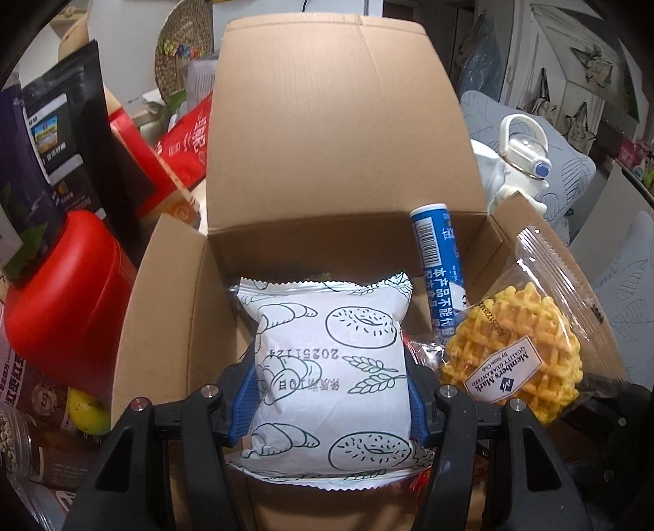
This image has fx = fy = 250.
The blue tube at (440, 262) — depth?
The camera sees the blue tube at (440, 262) at a depth of 15.0 centimetres.

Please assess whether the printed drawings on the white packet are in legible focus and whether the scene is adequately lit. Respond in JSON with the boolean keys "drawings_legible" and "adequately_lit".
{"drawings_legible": true, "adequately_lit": true}

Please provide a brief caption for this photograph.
Packaged snacks in a cardboard box

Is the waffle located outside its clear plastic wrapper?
No, the waffle is enclosed in its clear plastic wrapper.

how far the open cardboard box at (327, 135) from the blue tube at (440, 262)
The blue tube at (440, 262) lies at a distance from the open cardboard box at (327, 135) of about 11.8 centimetres.

